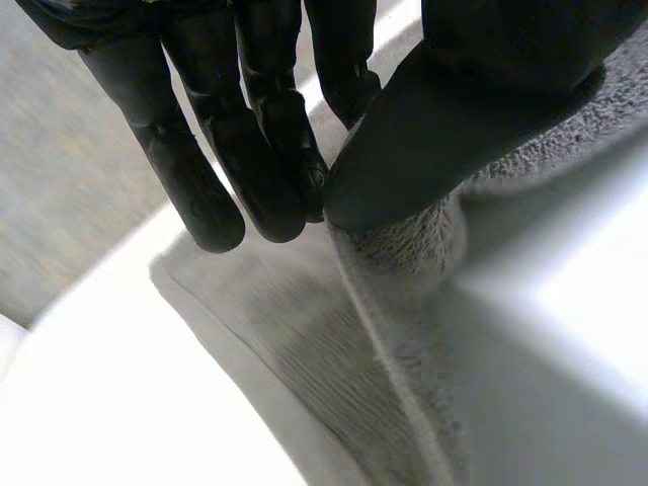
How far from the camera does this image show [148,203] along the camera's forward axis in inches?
25.13

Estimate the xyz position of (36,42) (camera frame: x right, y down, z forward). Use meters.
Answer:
(-0.382, -0.271, 0.523)

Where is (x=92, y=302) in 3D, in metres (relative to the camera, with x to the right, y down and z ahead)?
(-0.288, 0.069, 0.489)

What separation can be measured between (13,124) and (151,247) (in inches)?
10.48

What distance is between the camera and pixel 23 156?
0.55 meters

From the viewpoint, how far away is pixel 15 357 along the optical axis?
1.692ft

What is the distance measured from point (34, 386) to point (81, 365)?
0.270 feet

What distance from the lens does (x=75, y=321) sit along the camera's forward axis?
47.7 cm

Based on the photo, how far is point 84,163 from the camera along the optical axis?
586 millimetres

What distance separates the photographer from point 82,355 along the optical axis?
380mm

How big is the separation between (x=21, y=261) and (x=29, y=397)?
0.29 m

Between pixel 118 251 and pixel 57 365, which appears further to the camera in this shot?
pixel 118 251

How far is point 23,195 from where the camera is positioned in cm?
56.6

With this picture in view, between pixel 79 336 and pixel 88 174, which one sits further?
pixel 88 174

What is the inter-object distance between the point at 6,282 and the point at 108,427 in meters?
0.47

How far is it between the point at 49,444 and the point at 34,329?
35.6 cm

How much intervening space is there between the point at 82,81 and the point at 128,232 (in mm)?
227

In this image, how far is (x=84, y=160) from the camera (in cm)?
58.4

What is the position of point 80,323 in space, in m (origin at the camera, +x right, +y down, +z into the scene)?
(-0.283, 0.089, 0.456)

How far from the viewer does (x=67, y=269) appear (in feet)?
2.02

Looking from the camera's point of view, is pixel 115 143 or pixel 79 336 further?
pixel 115 143
